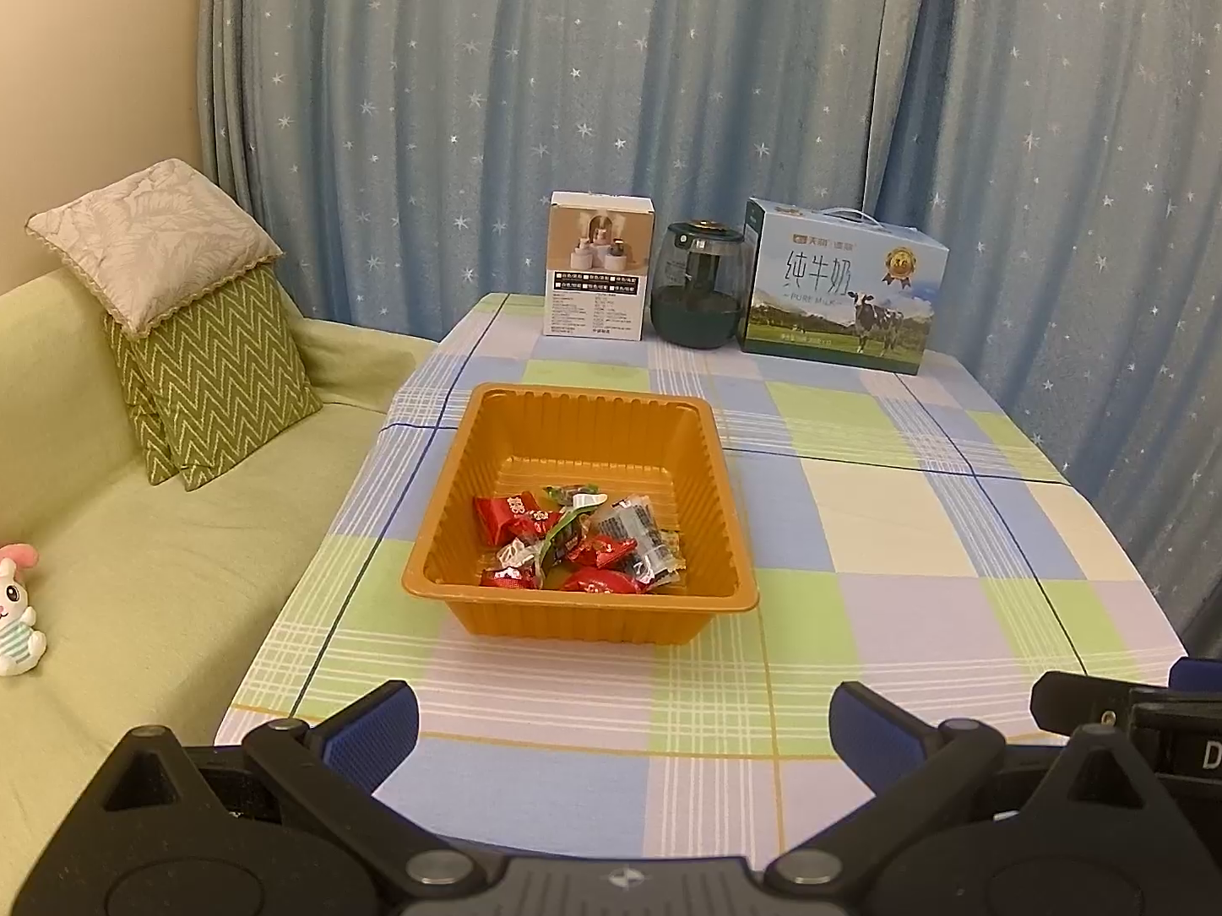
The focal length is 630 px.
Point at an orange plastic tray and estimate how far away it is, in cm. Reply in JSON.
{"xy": [583, 405], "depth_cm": 56.1}
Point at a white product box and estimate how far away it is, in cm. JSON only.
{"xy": [600, 266], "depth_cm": 76.6}
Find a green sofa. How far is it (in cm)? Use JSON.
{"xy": [93, 549], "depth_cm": 85.7}
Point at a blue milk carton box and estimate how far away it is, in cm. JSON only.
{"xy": [844, 287], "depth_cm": 77.6}
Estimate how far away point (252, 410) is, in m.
1.105
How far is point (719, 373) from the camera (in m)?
0.774
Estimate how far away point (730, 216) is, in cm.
102.7
